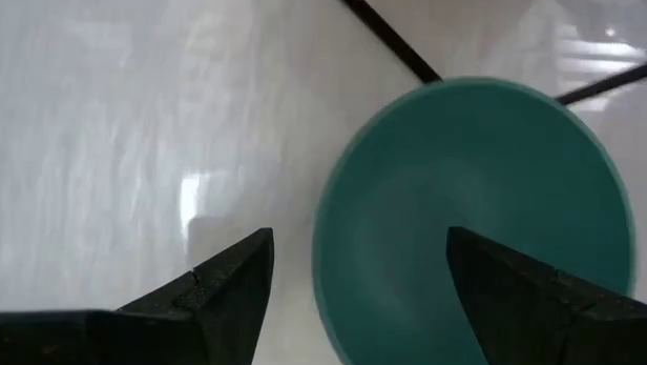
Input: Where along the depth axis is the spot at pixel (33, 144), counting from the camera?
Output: 7.1 inches
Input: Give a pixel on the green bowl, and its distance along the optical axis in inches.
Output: (485, 202), 8.1 inches
